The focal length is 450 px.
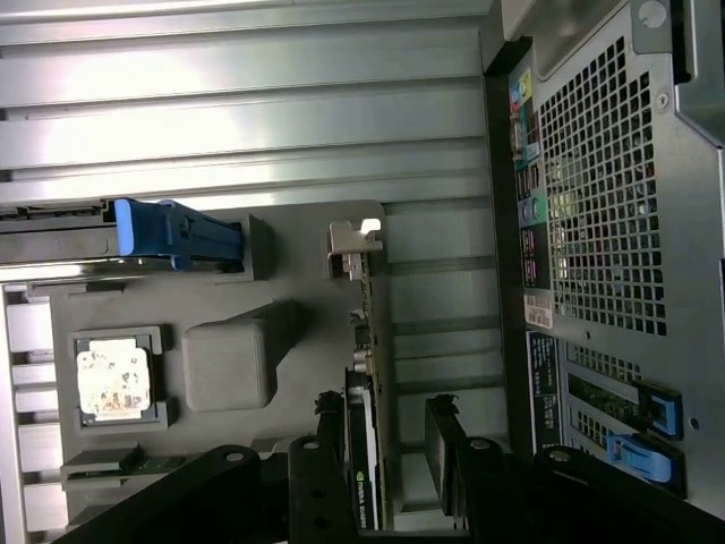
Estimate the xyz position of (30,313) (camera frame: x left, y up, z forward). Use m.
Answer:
(0.219, -0.024, 0.291)

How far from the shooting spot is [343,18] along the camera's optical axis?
288 millimetres

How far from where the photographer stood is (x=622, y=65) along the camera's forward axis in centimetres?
16.7

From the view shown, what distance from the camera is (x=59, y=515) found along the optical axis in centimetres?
29.5

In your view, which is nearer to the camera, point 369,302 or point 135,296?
point 369,302

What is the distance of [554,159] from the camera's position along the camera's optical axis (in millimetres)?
223

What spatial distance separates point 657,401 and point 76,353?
0.300m

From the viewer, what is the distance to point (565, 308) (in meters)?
0.225

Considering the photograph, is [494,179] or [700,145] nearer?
[700,145]

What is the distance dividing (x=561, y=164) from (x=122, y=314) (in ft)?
0.887

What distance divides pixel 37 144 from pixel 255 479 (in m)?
0.300

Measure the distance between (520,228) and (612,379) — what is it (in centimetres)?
10.1

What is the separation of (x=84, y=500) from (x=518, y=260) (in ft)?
1.036

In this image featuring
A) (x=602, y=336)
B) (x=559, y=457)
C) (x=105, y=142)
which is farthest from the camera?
(x=105, y=142)

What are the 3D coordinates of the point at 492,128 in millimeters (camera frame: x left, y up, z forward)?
(-81, 92, 274)

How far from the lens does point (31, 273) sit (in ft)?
0.454

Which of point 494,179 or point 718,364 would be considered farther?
point 494,179

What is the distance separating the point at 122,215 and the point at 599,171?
18.1 centimetres

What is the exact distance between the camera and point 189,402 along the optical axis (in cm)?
14.8

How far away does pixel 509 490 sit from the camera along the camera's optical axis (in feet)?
0.276

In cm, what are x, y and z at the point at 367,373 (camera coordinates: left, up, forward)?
(-0.3, -4.6, 21.3)

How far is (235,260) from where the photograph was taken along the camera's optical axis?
238 millimetres

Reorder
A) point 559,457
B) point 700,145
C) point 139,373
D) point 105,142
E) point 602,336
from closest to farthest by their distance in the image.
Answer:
1. point 559,457
2. point 700,145
3. point 602,336
4. point 139,373
5. point 105,142
